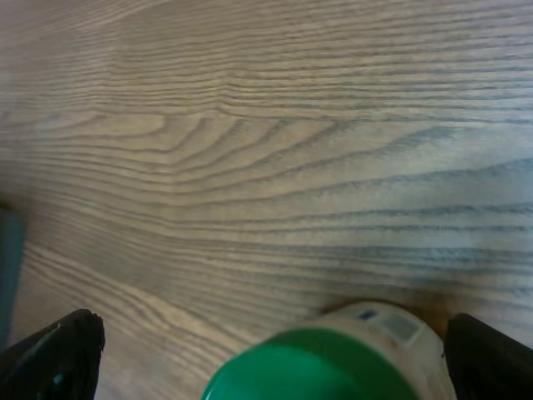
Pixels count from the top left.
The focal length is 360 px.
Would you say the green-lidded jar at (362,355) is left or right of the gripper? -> right
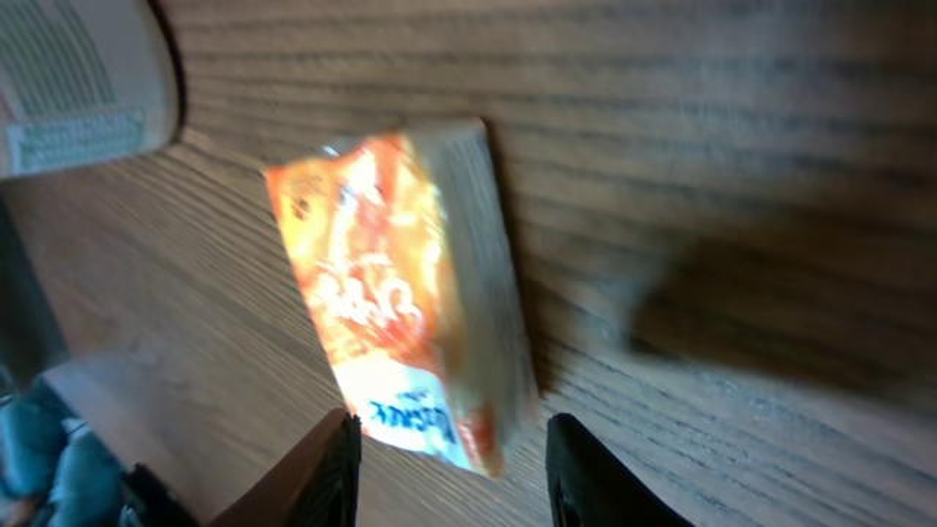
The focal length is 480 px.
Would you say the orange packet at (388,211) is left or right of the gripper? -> left
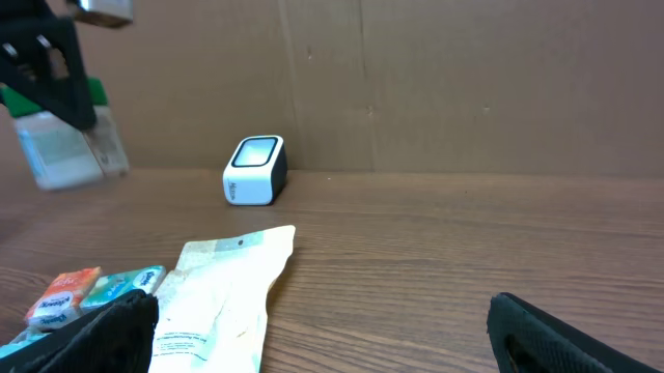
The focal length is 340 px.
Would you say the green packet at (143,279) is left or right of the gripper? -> left
